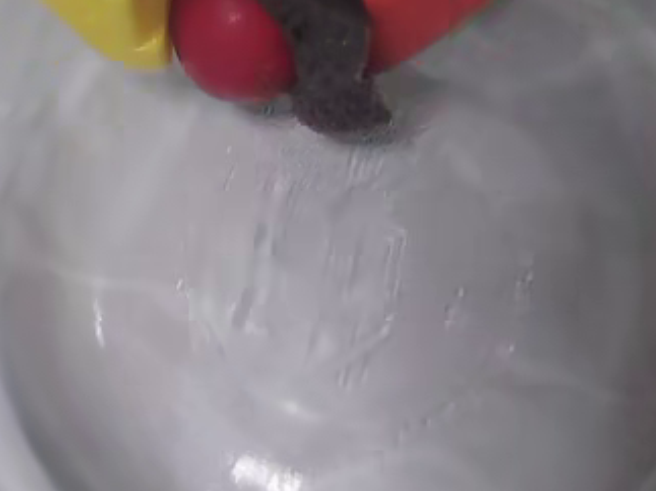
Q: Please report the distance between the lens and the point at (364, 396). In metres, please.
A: 0.106 m, roughly.
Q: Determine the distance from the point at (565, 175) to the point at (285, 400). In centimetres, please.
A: It comes to 7.6 cm.
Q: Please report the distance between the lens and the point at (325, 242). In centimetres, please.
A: Its depth is about 10.7 cm.
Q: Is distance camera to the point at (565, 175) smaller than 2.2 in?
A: no
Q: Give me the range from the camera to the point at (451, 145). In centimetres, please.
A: Somewhere near 11.4 cm.
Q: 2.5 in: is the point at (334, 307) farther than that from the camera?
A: yes
